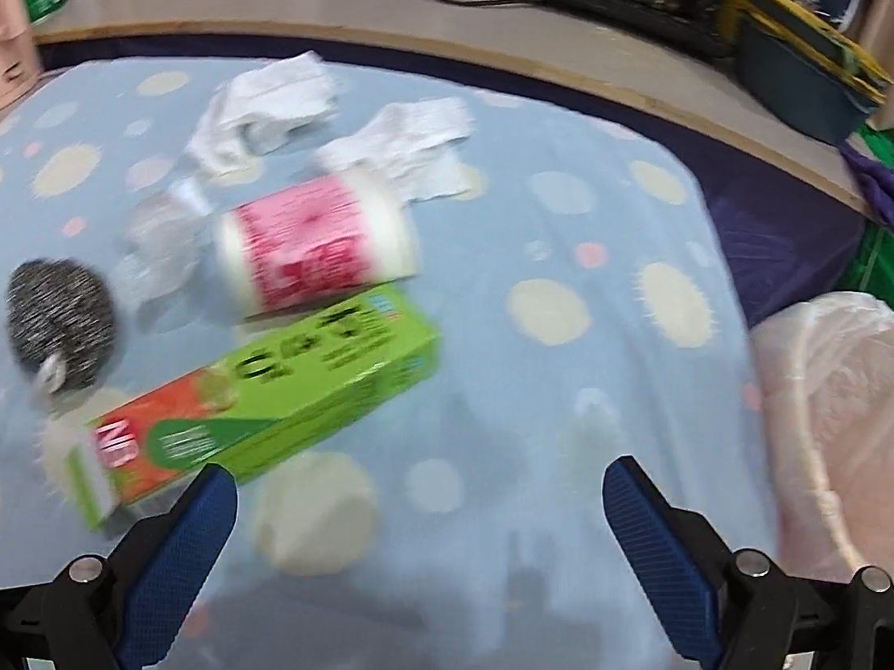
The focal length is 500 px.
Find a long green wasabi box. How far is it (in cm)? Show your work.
Position in the image: (304, 380)
Edge pixels: (226, 356), (278, 462)
Size in pixels = √((278 - 226)² + (462 - 356)²) = 118 px
Physical size ≈ 4.7 cm
Distance = focal length · physical size / size in pixels = 500 · 4.7 / 118 = 19.9 cm
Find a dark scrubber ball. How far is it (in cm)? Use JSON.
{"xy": [59, 304], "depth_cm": 17.4}
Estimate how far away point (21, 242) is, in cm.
25.0
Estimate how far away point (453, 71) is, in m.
0.423
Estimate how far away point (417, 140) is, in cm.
29.5
